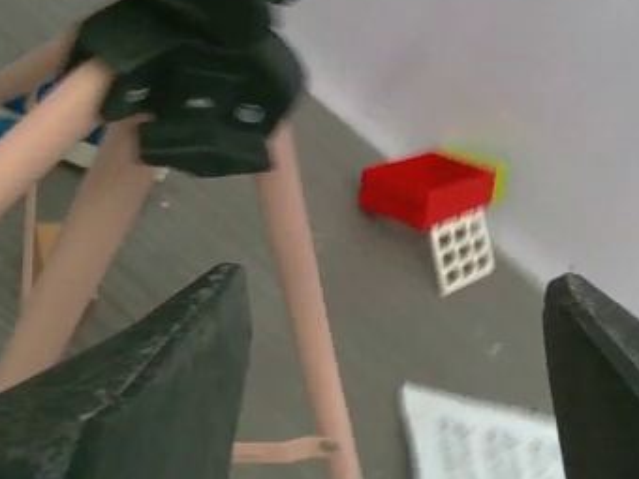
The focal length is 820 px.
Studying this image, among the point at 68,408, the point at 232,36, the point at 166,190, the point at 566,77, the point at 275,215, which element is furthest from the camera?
the point at 566,77

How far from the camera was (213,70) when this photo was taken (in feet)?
0.672

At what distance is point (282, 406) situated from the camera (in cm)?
48.2

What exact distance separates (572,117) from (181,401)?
579 millimetres

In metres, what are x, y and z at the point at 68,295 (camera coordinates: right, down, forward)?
(-0.084, 0.019, 0.289)

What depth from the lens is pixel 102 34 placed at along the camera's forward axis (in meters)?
0.199

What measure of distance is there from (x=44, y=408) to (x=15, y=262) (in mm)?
396

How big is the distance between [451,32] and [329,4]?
0.110m

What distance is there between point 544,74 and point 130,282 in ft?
1.167

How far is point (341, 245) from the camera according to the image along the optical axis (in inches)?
23.29

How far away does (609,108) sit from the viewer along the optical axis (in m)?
0.615

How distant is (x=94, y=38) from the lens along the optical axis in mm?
198

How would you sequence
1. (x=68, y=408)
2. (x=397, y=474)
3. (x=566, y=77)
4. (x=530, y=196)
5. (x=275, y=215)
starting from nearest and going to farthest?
1. (x=68, y=408)
2. (x=275, y=215)
3. (x=397, y=474)
4. (x=566, y=77)
5. (x=530, y=196)

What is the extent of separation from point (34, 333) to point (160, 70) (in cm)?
13.8

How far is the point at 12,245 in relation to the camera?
468 mm

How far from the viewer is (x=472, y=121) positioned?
675 millimetres

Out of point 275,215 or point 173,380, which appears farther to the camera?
point 275,215

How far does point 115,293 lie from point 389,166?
0.250 meters

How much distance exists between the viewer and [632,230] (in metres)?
0.651

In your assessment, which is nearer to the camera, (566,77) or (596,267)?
(566,77)

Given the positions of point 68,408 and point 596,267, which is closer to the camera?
point 68,408

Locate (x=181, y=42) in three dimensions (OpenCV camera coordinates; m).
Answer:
(-0.033, -0.048, 0.200)

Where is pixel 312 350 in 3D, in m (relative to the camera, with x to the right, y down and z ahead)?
(-0.001, 0.039, 0.290)
